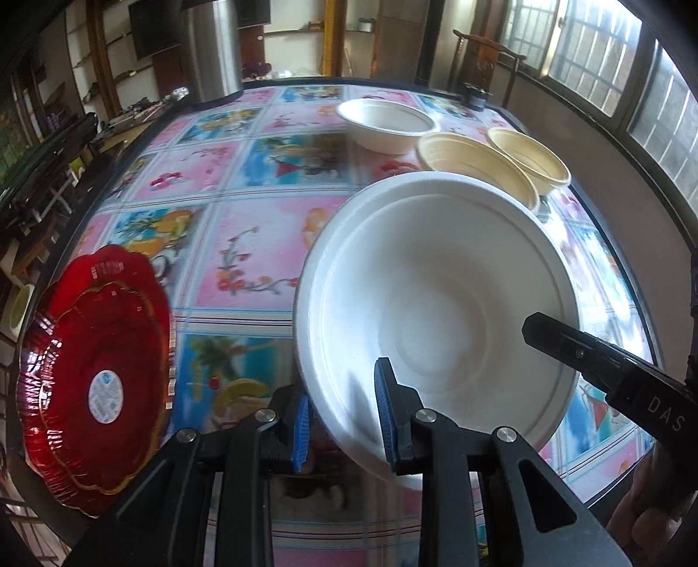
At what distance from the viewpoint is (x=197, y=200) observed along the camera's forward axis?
0.244 metres

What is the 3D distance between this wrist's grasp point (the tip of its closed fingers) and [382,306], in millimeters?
37

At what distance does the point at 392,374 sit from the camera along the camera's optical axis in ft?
0.334

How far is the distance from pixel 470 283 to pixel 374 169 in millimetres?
192

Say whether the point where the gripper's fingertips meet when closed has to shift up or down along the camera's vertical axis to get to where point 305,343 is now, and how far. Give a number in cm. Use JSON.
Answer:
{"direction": "up", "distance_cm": 1.8}

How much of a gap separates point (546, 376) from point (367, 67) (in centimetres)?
237.3

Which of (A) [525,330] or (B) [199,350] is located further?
(B) [199,350]

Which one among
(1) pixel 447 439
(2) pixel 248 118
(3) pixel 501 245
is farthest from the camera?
(2) pixel 248 118

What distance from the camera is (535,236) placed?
0.395 feet

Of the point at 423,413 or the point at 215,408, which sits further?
the point at 215,408

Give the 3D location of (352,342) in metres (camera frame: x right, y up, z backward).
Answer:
(0.003, -0.022, -0.124)

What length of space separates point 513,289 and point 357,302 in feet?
0.306

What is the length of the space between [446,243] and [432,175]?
4.0cm

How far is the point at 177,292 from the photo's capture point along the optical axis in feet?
0.618

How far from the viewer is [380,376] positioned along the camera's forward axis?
101 millimetres

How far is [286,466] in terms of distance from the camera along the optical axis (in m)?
0.064

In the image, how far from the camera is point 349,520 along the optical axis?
118 mm

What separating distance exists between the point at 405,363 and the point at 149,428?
17.3 cm

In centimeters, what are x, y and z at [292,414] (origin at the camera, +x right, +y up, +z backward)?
(-1.7, -3.8, -7.9)

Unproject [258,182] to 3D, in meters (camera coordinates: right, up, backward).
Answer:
(-0.094, 0.121, -0.260)

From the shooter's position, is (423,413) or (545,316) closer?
(423,413)

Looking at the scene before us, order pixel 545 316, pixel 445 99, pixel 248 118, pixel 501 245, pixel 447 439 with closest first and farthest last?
1. pixel 447 439
2. pixel 545 316
3. pixel 501 245
4. pixel 248 118
5. pixel 445 99

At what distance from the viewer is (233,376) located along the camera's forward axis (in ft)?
0.525

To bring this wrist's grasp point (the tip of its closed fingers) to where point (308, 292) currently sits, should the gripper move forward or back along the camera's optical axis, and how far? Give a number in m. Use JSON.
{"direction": "back", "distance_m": 0.030}

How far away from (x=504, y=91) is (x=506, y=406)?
180.1cm

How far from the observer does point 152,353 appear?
0.154 meters

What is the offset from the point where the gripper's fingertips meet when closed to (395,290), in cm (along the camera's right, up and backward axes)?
(2.7, 3.8, -1.5)
